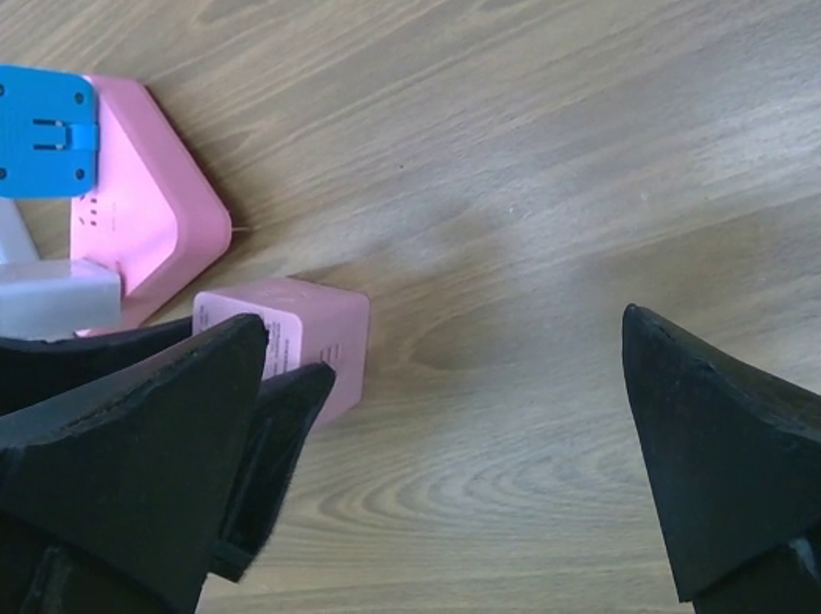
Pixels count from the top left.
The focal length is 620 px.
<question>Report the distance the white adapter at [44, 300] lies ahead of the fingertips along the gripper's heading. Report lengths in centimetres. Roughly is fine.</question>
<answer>9</answer>
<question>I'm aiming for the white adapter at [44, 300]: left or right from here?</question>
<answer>left</answer>
